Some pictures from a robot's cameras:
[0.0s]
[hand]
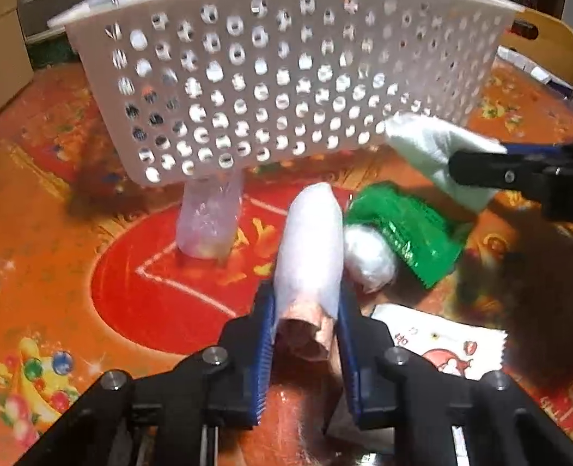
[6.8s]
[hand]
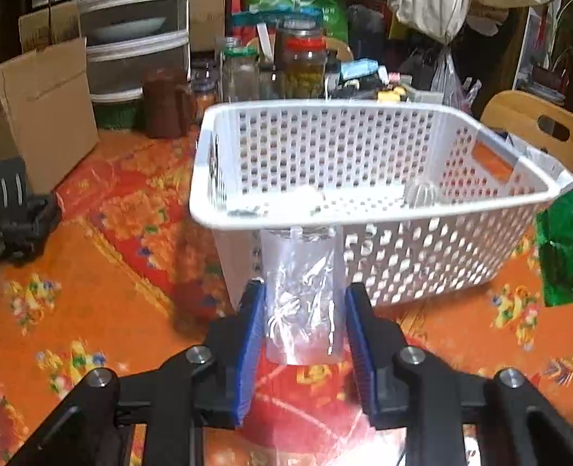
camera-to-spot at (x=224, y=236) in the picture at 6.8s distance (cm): 19.3
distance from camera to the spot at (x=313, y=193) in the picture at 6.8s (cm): 37.0
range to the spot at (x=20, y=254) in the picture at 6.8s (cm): 29.8
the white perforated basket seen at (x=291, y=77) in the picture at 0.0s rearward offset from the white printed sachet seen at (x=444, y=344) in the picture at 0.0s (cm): 3.2
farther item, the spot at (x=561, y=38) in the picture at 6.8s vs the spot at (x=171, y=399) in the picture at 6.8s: spot at (x=561, y=38) in the picture at 6.8s
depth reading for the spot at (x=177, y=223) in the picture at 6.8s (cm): 37.8
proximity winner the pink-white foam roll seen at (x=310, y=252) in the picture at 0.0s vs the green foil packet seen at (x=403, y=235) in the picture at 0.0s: pink-white foam roll
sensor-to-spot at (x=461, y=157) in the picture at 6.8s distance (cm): 35.9
